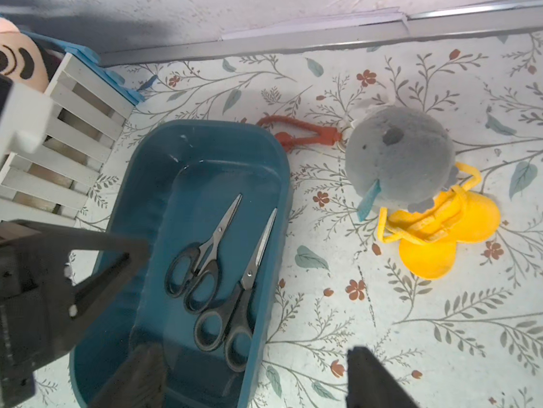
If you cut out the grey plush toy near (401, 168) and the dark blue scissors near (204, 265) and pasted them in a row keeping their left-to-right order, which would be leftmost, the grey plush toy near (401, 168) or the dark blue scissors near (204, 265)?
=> The dark blue scissors.
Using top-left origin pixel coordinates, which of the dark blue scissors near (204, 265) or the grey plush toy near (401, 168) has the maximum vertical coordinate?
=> The dark blue scissors.
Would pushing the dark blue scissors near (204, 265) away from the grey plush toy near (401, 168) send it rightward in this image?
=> No.
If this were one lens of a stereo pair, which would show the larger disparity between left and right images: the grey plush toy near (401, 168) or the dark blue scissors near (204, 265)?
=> The grey plush toy.
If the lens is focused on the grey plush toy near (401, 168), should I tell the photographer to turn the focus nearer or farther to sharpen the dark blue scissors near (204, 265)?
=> Farther.
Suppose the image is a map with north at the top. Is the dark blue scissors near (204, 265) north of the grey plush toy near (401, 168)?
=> No.
